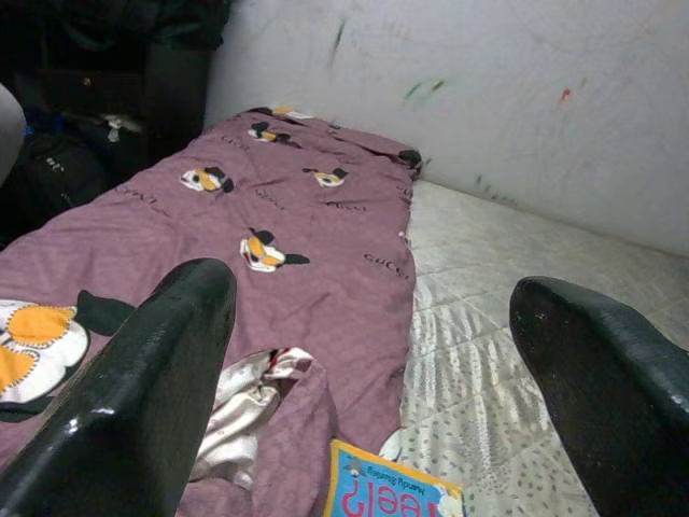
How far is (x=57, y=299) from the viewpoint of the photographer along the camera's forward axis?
573 millimetres

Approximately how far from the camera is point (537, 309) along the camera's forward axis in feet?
0.300

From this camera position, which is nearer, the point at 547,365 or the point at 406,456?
the point at 547,365

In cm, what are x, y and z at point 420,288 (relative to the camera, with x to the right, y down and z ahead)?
(14.6, 5.6, 87.4)

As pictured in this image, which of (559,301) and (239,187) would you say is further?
(239,187)

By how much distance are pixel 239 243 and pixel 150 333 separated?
0.754 m

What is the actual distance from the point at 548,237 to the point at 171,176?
3.554 feet

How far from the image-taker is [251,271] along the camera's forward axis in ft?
2.421

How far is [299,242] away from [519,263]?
58.9cm

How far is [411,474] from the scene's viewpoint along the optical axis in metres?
0.485

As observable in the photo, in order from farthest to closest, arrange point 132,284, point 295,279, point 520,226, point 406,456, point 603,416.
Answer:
1. point 520,226
2. point 295,279
3. point 132,284
4. point 406,456
5. point 603,416

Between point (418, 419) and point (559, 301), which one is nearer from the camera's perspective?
point (559, 301)

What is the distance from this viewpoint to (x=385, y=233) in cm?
98.7

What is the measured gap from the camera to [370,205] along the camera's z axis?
110.2 cm

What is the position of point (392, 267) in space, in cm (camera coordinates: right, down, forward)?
(9.0, 1.5, 86.9)

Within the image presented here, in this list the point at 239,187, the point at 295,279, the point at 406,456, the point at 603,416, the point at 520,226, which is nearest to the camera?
the point at 603,416

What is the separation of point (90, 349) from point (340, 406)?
0.993 ft

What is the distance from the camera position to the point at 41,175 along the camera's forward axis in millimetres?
1133

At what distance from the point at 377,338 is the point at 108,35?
1.020 m

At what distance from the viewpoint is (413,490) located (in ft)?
1.544

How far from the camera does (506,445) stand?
58.2 centimetres

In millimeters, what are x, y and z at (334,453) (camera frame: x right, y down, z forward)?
(-13, 204, 461)

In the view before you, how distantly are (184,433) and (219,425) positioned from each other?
14.94 inches
